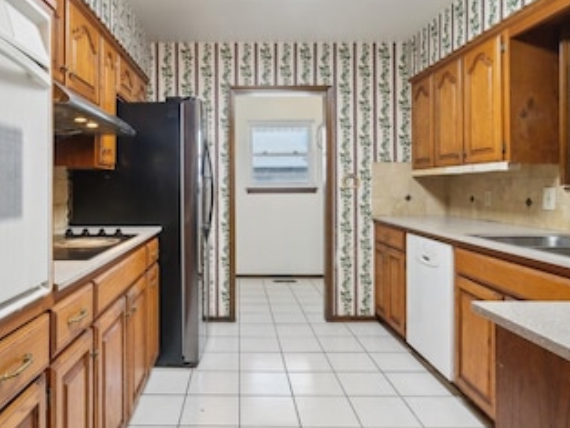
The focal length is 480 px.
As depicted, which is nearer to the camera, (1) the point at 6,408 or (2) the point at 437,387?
(1) the point at 6,408

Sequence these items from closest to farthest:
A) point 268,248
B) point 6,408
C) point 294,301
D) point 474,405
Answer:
point 6,408
point 474,405
point 294,301
point 268,248

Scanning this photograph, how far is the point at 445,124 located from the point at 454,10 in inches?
29.9

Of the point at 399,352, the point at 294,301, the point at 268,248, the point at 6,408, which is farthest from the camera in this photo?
the point at 268,248

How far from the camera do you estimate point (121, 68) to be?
2781 mm

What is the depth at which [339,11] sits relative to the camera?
10.8ft

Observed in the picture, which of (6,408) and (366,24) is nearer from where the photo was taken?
(6,408)

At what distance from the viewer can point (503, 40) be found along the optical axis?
2.69 meters

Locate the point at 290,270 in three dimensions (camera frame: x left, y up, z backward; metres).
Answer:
(-0.02, -0.66, -5.93)

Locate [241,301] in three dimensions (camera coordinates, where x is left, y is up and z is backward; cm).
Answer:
(46, -84, -476)

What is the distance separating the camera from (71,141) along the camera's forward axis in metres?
2.44

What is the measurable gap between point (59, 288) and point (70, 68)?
106cm

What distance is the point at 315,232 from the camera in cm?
593

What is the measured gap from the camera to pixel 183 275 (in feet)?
9.67

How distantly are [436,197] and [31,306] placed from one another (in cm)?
369

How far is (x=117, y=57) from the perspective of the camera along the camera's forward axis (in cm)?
267

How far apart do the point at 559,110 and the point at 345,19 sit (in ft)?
5.03

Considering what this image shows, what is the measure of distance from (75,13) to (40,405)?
5.22 ft

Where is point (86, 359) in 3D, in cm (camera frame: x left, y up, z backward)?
(63, -45, -147)

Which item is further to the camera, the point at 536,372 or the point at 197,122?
the point at 197,122

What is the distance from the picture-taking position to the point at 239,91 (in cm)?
401

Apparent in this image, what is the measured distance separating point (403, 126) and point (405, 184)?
492 millimetres

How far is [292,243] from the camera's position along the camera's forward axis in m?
5.92
